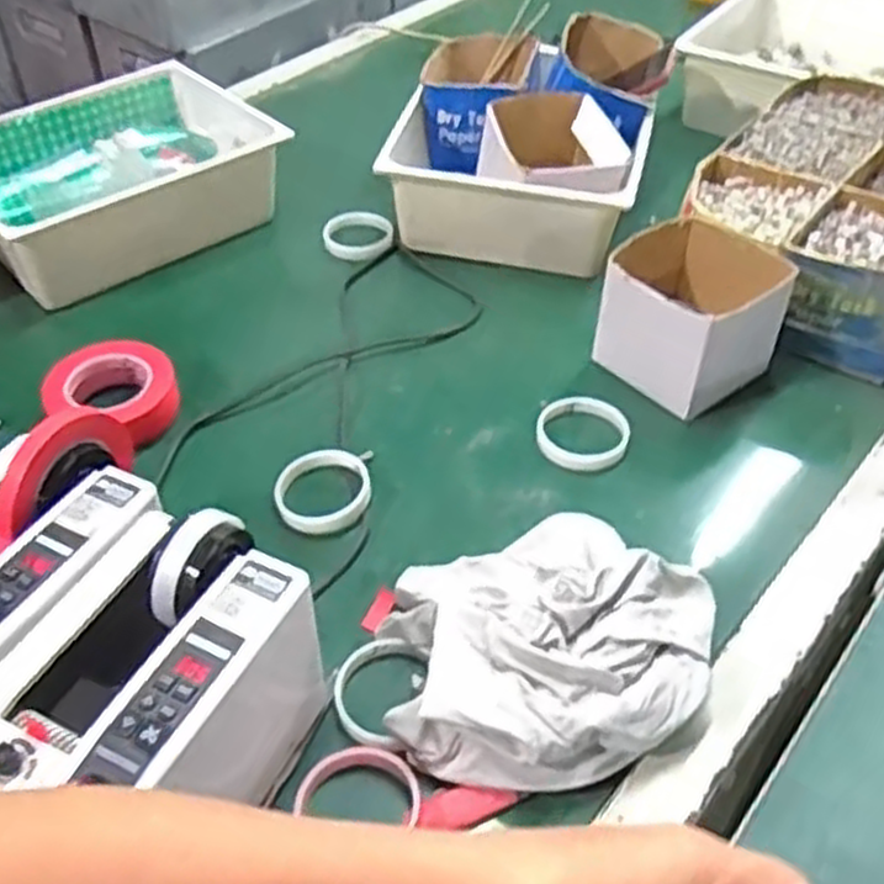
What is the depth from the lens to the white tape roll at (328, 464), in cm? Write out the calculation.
Opposite edges: (272, 493), (372, 493)
True span across the view ≈ 8.9 cm
Span in the image = 372 - 272 = 100 px
Focal length ≈ 950 px
Depth = focal length * true span / span in the image = 950 * 8.9 / 100 = 84.5 cm
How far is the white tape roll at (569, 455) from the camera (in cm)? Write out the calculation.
Opposite edges: (534, 434), (630, 434)
True span across the view ≈ 9.0 cm
Span in the image = 630 - 534 = 96 px
Depth = focal length * true span / span in the image = 950 * 9.0 / 96 = 89.1 cm
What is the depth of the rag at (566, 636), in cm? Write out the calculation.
Opposite edges: (376, 634), (712, 634)
True span across the view ≈ 24.4 cm
Span in the image = 712 - 376 = 336 px
Depth = focal length * true span / span in the image = 950 * 24.4 / 336 = 69.0 cm
